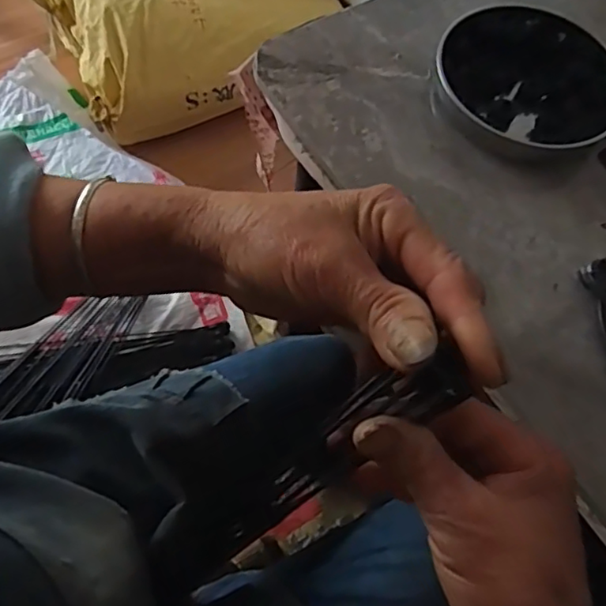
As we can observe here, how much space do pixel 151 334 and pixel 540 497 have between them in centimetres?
102.2

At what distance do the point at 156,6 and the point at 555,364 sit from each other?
46.59 inches

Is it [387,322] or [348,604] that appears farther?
[348,604]

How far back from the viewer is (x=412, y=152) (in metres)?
0.419

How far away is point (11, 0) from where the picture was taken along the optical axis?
156.5cm

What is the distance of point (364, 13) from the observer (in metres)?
0.472

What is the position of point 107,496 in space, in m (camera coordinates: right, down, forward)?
(-0.150, 0.147, 0.462)

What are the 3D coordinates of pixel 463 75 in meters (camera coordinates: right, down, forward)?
(0.124, -0.176, 0.435)

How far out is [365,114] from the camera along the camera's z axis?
0.429 meters

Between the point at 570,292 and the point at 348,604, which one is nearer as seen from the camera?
the point at 570,292

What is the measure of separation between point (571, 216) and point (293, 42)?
0.252 m

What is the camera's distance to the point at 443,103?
1.458ft

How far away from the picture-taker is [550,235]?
40.2 centimetres

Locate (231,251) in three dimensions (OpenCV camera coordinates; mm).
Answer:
(-29, -22, 240)

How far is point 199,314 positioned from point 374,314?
1.007 m

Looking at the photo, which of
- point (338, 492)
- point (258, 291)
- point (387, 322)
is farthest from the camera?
point (338, 492)

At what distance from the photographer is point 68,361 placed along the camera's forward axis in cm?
111.6

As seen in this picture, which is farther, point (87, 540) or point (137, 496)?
point (137, 496)

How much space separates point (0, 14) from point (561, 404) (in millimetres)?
1808

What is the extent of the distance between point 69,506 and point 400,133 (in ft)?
1.187

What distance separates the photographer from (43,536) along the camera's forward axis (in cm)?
38.8

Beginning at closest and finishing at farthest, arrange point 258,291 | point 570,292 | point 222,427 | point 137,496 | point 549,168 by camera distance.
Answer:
1. point 258,291
2. point 570,292
3. point 549,168
4. point 137,496
5. point 222,427

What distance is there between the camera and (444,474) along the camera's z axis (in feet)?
0.751
